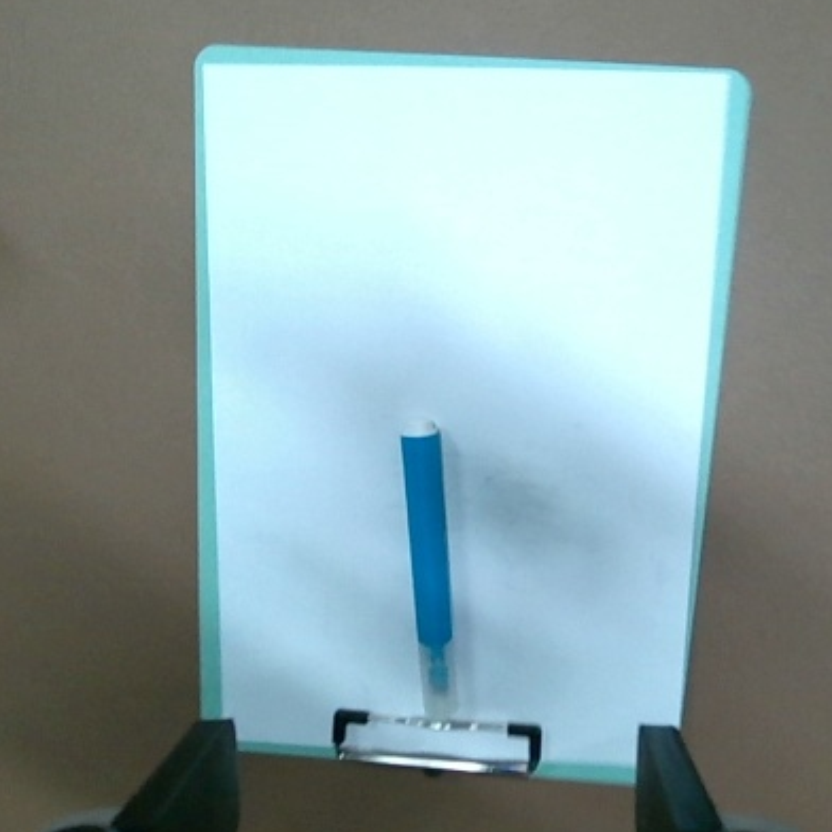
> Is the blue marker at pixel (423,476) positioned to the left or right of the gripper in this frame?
Should be left.
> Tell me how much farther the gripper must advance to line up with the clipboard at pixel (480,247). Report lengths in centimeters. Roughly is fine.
19 centimeters in the pointing direction.
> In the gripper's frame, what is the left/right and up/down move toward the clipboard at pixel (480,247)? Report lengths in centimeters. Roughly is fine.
The gripper should go 1 centimeter right and 13 centimeters up.
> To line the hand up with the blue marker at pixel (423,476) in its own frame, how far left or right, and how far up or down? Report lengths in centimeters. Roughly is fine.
It's 2 centimeters left and 3 centimeters up.
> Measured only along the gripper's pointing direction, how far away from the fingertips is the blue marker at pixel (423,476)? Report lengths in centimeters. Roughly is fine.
Around 18 centimeters to go.
